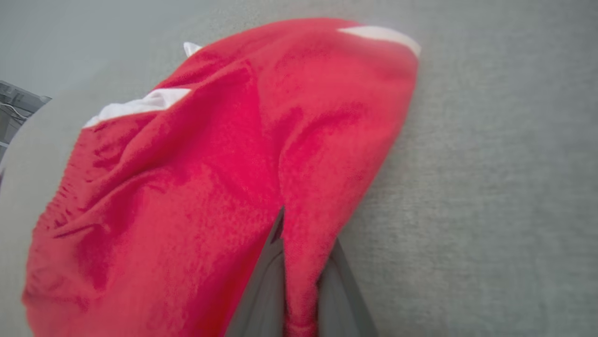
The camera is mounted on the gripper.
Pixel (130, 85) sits 8.4 inches from the camera.
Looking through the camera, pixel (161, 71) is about 8.0 inches away.
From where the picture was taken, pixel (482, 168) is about 3.6 inches away.
